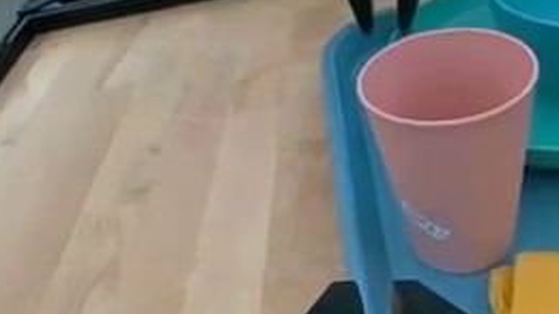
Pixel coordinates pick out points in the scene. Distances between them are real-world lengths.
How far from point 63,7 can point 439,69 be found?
0.553m

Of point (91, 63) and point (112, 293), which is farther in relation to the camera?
point (91, 63)

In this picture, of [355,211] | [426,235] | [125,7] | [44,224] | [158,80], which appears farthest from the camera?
[125,7]

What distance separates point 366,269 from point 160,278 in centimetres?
13.1

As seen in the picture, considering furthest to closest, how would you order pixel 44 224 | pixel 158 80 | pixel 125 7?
pixel 125 7, pixel 158 80, pixel 44 224

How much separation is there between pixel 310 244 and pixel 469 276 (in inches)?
3.86

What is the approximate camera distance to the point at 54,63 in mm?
707

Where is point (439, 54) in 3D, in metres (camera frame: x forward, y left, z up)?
(0.345, -0.080, 0.050)

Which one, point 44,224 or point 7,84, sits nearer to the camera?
point 44,224

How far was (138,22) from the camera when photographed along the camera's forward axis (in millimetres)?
736

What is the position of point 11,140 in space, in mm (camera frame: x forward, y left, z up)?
(603, 228, 13)

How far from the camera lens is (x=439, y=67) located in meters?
0.346

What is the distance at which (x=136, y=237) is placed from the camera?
0.458 metres

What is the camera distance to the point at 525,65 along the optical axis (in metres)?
0.313

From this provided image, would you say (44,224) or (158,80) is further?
(158,80)

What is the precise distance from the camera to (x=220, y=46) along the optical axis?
651 mm

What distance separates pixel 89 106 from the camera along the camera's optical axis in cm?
62.0

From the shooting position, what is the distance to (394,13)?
0.569m

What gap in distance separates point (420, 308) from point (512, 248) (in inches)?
11.66

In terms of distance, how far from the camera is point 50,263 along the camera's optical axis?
1.504ft

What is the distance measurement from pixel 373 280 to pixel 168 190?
0.184 m

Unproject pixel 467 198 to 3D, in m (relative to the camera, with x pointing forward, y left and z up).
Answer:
(0.312, -0.085, -0.019)

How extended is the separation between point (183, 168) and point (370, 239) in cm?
17.1
